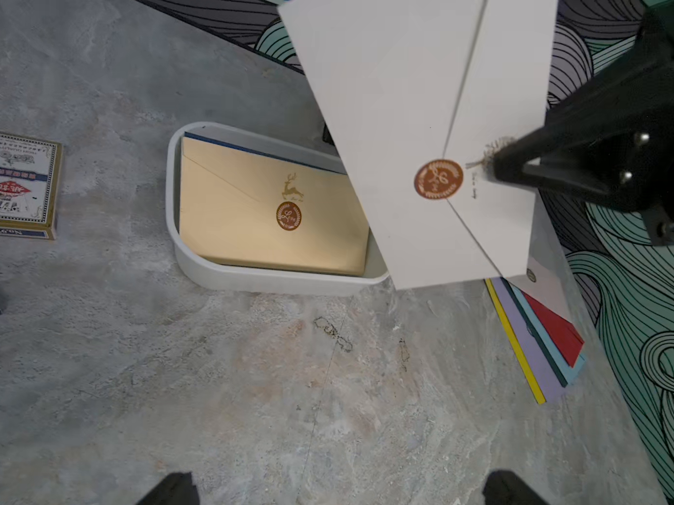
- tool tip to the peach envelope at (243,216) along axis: 27.6 cm
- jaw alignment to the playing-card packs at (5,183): 28.2 cm left / 4.5 cm up
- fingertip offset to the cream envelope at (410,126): 4.1 cm right / 8.5 cm up / 15.1 cm forward
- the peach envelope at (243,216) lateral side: left
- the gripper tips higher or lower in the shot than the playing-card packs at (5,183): lower
